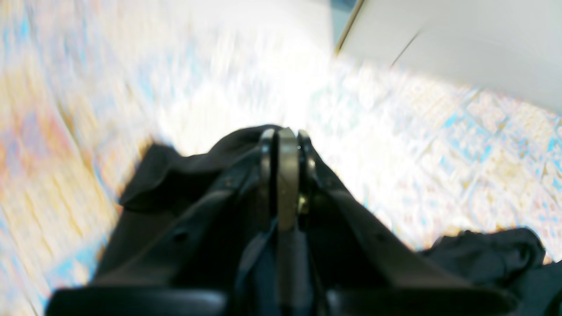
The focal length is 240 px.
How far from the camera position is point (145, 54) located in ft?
1.15

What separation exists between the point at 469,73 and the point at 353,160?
0.32m

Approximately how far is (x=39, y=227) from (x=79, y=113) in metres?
0.14

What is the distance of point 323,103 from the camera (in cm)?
37.6

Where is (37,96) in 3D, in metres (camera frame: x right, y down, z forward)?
(-0.308, -0.079, 0.290)

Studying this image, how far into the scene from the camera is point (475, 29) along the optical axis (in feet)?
1.24

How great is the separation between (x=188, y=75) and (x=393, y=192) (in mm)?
336

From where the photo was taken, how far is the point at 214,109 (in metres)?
0.33

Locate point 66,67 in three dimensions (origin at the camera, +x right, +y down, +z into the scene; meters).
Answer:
(-0.295, -0.126, 0.316)

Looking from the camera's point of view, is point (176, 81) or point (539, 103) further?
point (539, 103)

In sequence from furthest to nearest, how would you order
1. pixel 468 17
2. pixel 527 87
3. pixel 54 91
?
pixel 527 87 → pixel 468 17 → pixel 54 91

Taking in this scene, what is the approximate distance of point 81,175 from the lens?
10.24 inches

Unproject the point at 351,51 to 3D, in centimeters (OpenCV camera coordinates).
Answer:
(12.0, -19.9, 43.5)

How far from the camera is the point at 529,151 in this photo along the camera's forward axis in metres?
0.42

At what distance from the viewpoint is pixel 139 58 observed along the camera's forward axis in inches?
13.58

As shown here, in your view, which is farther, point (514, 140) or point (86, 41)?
point (514, 140)

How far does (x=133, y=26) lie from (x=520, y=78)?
0.69 meters

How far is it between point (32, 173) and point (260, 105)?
270mm

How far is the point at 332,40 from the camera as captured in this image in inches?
17.78

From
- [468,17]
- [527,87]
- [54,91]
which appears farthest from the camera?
[527,87]

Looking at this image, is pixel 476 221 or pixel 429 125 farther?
pixel 429 125

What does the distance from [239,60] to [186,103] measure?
116mm

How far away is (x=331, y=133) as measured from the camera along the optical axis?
353mm
